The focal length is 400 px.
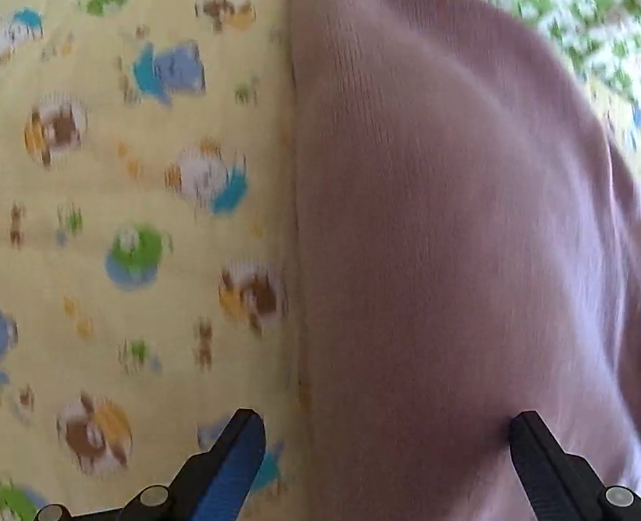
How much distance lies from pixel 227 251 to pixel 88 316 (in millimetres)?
60

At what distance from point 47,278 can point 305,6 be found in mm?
159

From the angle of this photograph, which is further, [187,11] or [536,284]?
[187,11]

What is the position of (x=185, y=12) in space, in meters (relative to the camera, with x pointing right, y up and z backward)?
(-0.068, 0.117, -0.155)

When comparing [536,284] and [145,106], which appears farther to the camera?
[145,106]

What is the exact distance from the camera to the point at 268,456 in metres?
0.143

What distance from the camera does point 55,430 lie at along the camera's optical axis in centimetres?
11.4

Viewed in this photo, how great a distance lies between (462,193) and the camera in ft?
0.395

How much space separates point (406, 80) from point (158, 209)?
0.343ft

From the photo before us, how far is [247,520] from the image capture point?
13.0cm

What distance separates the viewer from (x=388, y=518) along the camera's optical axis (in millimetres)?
101

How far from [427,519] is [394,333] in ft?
0.191

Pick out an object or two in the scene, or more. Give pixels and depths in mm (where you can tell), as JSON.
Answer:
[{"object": "mauve knit garment", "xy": [447, 236], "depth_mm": 116}, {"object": "yellow cartoon-print bedsheet", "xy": [38, 197]}]

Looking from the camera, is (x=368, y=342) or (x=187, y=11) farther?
(x=187, y=11)

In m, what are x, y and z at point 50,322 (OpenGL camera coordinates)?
(-0.103, -0.019, -0.124)

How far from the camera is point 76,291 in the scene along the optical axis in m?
0.131

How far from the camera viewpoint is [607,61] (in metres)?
0.314

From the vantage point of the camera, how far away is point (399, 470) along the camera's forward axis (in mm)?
104
